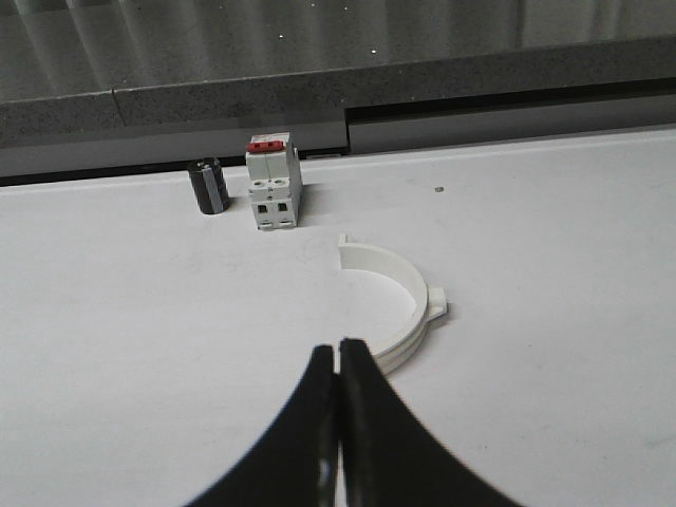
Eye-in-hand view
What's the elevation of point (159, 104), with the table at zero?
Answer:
7.9 centimeters.
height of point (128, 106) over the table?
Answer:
8.0 centimeters.
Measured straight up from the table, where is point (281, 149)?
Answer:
6.6 centimeters.
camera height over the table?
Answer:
24.2 centimeters.
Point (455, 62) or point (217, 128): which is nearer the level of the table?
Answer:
Point (217, 128).
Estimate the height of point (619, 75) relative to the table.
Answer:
6.5 centimeters.
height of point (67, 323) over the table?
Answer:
0.0 centimeters.
